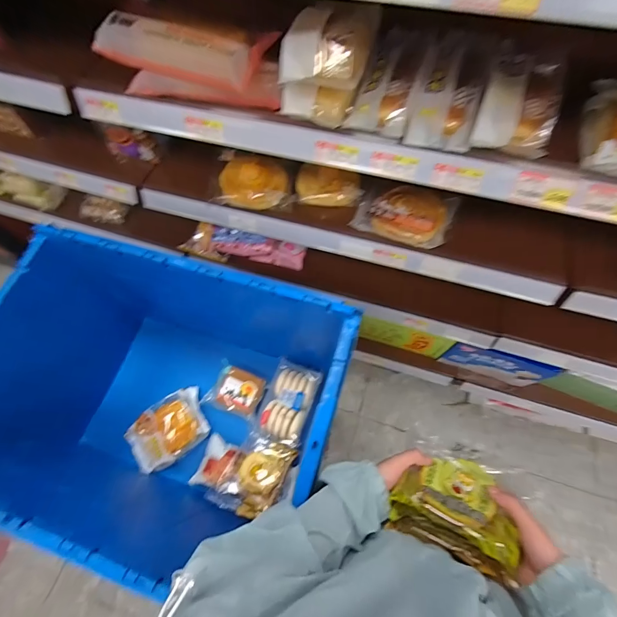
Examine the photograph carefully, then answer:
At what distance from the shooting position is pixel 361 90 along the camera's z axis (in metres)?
0.48

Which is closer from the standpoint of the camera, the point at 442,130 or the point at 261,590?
the point at 261,590

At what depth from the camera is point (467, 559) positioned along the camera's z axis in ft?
1.33

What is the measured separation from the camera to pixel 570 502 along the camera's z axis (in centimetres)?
111.1

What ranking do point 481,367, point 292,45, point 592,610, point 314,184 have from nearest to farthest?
point 592,610 → point 292,45 → point 314,184 → point 481,367

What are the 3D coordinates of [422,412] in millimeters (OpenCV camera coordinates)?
(436, 396, 1267)

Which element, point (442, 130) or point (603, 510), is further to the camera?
point (603, 510)

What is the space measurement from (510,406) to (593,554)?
501 mm

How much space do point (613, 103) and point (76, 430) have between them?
3.810 feet

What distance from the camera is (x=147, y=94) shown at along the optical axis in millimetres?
516

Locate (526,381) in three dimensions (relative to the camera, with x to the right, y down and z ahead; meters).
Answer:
(0.714, 0.240, 1.087)

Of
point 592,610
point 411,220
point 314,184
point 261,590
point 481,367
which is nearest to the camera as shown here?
point 261,590

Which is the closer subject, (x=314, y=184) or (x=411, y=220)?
(x=411, y=220)

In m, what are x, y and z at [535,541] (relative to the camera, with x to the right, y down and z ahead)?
(0.243, 0.249, 0.354)

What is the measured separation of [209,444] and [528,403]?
3.956 feet

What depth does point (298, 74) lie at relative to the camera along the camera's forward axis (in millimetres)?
405

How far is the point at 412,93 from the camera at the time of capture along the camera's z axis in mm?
433

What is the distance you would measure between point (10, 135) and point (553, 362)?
1.55m

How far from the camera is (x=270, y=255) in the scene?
974mm

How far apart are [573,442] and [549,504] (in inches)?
10.61

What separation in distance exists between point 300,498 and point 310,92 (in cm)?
51.6

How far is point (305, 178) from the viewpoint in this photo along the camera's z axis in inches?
27.57

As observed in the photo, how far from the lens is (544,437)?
4.144ft
